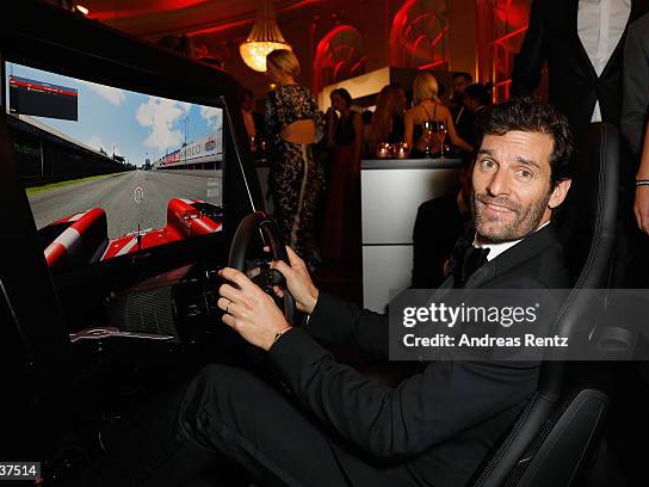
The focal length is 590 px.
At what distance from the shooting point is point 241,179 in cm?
169

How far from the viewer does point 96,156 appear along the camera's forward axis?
1.18m

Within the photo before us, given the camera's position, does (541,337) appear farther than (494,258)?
No

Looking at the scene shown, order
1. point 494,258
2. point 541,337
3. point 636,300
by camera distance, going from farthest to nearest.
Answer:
point 636,300, point 494,258, point 541,337

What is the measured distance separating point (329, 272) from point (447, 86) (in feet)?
9.72

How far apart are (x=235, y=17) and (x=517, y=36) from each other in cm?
661

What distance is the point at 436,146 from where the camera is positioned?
3.33 metres

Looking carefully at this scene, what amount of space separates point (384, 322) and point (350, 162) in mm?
4117

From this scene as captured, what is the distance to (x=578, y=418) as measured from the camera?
797mm

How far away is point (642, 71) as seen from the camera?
2.00 m

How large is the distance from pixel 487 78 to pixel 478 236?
19.6 feet

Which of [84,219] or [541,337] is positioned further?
[84,219]

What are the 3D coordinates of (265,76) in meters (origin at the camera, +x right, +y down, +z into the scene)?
(-1.14, -3.22, 11.38)

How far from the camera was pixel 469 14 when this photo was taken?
22.6 ft

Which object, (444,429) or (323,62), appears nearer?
(444,429)

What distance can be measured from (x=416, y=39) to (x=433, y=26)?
440 mm

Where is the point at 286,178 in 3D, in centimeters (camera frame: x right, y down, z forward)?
(-27, -46, 416)

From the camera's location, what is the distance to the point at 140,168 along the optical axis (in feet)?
4.32

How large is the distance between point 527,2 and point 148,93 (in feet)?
17.6

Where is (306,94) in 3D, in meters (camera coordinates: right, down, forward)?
(-0.12, -0.99, 3.92)

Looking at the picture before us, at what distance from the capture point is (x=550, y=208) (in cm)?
127

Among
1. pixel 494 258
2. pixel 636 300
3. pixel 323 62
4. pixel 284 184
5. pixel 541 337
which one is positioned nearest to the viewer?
pixel 541 337

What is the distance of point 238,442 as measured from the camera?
1.09 metres
